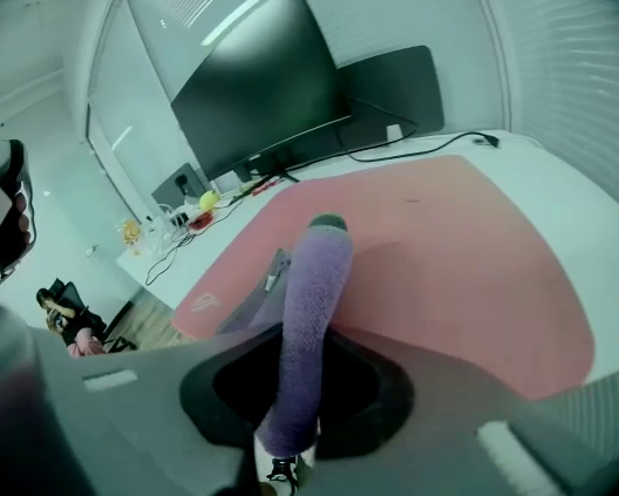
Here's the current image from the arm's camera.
Q1. What is the depth value of the cloth at (313, 319), in m?
A1. 0.091 m

Q2. For the spot at (393, 191) and the spot at (196, 335), whose distance to the camera is larger?
A2. the spot at (393, 191)

Q3. Please tell me the depth of the spot at (162, 258) as seen from the camera. Answer in m.
A3. 0.487 m

Q4. what is distance of the spot at (230, 211) to the camera
Answer in m.
A4. 0.553 m

Q5. Work out how far the spot at (158, 135) is from the camera's viewpoint. Answer in m.
A5. 0.792 m

Q6. i need the depth for the spot at (280, 111)
Answer in m.
A6. 0.394 m

Q7. What distance separates the spot at (381, 294) from the camera, in m?
A7. 0.150 m

